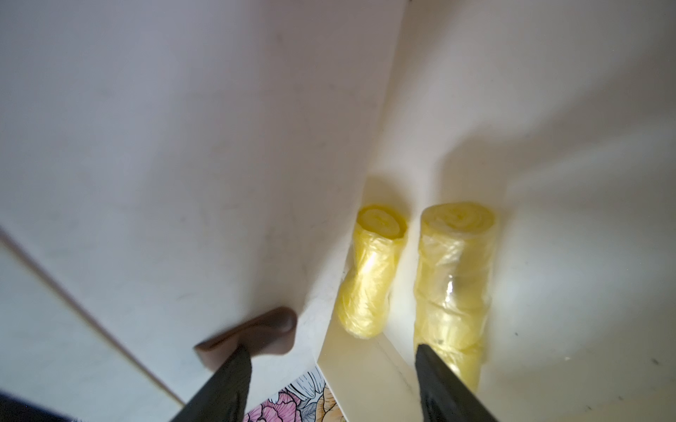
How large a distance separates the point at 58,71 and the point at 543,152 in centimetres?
13.5

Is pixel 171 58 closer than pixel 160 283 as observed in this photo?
Yes

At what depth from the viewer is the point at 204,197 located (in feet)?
0.17

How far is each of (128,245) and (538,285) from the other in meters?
0.16

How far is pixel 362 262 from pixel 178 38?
0.476 feet

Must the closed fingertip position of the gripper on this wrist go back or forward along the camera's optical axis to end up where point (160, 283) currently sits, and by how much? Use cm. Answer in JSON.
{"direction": "back", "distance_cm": 3.5}

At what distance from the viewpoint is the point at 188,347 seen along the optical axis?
0.08m

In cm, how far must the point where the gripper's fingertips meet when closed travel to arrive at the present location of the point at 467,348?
7.7

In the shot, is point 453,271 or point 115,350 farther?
point 453,271

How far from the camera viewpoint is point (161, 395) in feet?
0.30

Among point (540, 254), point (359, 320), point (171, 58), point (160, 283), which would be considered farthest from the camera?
point (359, 320)

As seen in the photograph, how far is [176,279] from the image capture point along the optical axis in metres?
0.06

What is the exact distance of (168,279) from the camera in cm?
6.0

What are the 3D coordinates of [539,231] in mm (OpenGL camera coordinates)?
(93, -5, -105)

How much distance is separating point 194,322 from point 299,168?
57mm

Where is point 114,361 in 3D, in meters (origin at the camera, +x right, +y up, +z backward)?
(-0.062, -0.038, -0.067)

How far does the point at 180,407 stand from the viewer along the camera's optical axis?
0.10 metres

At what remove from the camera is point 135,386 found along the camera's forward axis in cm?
7.9

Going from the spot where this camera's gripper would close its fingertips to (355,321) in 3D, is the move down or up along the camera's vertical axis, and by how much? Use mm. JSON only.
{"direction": "down", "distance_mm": 23}

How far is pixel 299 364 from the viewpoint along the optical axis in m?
0.16

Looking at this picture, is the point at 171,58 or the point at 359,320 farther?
the point at 359,320

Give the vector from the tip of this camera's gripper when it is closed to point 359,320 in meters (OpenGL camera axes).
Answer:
(0.020, -0.021, -0.086)

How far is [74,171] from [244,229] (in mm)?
33

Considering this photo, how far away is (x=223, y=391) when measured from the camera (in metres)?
0.07

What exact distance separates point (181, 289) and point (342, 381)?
0.16 meters

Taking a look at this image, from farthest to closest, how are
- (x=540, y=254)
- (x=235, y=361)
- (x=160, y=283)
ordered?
(x=540, y=254), (x=235, y=361), (x=160, y=283)

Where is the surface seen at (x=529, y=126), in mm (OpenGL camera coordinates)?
(77, 34, -92)
